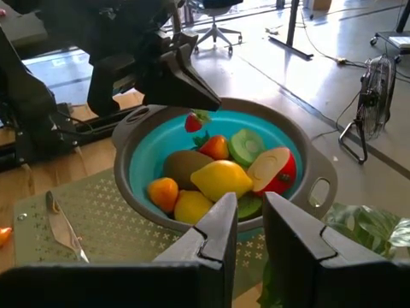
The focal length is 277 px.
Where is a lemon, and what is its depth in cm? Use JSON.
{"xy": [220, 179], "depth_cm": 27.2}
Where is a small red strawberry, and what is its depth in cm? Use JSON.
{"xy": [195, 121], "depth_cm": 33.9}
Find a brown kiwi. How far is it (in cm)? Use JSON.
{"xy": [181, 165], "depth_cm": 31.0}
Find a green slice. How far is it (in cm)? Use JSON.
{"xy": [247, 144], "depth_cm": 32.8}
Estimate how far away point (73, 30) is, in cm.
28.1
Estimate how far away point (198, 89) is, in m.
0.295
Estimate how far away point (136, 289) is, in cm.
3.5
